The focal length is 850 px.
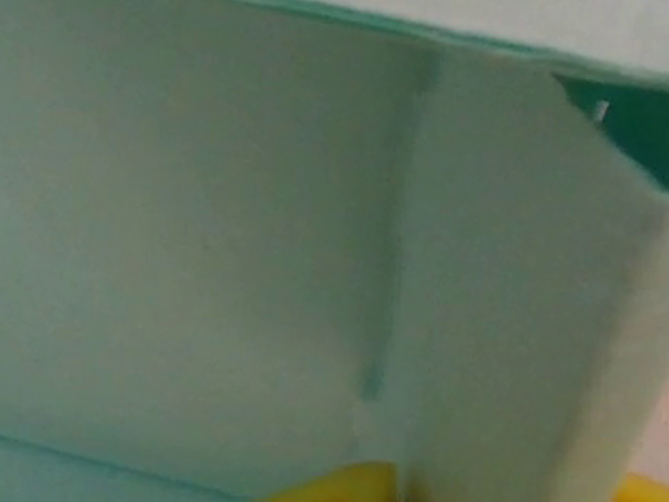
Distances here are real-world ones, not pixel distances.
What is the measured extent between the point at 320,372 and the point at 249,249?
0.090 ft

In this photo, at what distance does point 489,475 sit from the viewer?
0.08m

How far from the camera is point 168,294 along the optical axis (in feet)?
0.49

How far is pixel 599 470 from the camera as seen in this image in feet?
0.20

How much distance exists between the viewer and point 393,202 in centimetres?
12.6

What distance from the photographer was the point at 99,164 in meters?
0.13

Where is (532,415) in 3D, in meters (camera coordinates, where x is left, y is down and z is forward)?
(-0.016, 0.013, 0.067)

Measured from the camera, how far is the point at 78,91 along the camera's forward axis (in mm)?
126

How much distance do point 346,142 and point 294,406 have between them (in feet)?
0.19

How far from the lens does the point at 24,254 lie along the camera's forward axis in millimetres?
149

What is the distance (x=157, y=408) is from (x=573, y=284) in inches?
4.86

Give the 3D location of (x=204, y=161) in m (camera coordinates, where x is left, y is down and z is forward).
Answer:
(0.019, -0.014, 0.130)

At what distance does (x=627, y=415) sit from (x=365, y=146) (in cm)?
6.9

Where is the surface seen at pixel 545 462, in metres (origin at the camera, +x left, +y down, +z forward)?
(-0.016, 0.016, 0.064)

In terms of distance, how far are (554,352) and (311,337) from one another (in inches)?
3.38

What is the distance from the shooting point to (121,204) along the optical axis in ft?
0.45

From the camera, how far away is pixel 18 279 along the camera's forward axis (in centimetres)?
15.4
